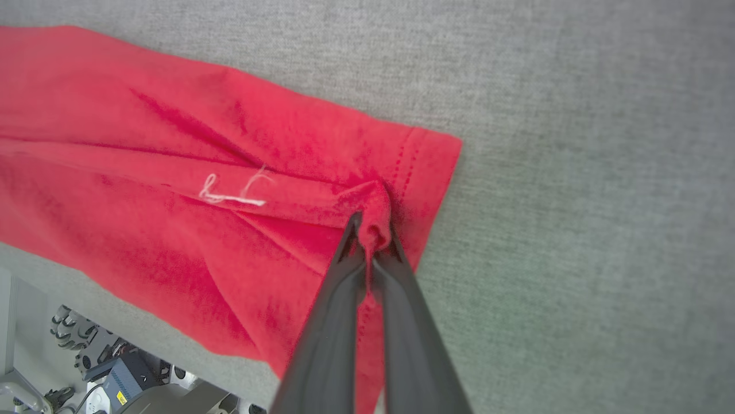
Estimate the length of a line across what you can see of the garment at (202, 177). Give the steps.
Real size: about 12.4 cm
Edges: (159, 318), (235, 70)
Apparent size = sqrt((235 - 159)^2 + (318 - 70)^2) = 259 px
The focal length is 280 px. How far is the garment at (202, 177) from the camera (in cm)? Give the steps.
Distance from the camera = focal length * real size / apparent size = 280 * 12.4 / 259 = 13.4 cm
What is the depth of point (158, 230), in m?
0.136
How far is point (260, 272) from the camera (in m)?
0.119
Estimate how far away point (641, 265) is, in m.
0.090
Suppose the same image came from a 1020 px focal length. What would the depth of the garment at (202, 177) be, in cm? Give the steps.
Distance from the camera = focal length * real size / apparent size = 1020 * 12.4 / 259 = 48.8 cm
